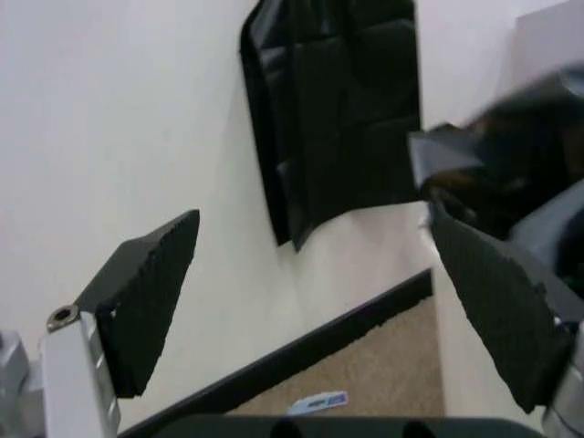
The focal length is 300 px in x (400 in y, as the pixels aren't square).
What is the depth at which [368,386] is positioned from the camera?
54.3 cm

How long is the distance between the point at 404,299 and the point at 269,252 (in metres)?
0.345

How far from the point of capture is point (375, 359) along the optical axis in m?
0.589

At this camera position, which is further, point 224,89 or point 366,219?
point 366,219

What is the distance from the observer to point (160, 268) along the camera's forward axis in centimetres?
9.5

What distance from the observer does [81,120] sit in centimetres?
41.5

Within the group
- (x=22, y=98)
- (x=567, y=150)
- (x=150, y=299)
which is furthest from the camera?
(x=22, y=98)

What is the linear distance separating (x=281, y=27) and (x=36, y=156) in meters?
0.369

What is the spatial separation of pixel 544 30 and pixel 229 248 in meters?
0.736

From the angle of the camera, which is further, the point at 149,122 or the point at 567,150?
the point at 149,122

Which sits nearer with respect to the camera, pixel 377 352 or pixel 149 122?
pixel 149 122

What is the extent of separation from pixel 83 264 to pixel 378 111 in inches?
20.03

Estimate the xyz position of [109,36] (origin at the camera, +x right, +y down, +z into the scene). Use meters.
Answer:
(-0.255, -0.193, 0.411)

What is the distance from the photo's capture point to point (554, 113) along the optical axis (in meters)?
0.252

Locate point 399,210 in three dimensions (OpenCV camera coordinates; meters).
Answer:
(0.234, -0.016, 0.638)

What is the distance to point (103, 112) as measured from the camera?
0.423 m

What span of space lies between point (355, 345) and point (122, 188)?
494 millimetres

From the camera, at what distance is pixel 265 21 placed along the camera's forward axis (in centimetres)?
42.9

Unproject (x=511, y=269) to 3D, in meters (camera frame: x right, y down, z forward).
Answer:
(0.063, 0.011, 0.084)

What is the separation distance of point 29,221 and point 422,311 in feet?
2.401

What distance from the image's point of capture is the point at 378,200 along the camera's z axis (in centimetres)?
56.1

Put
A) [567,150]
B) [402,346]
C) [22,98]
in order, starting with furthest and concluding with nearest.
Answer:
1. [402,346]
2. [22,98]
3. [567,150]

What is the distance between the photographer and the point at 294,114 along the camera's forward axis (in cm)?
46.9
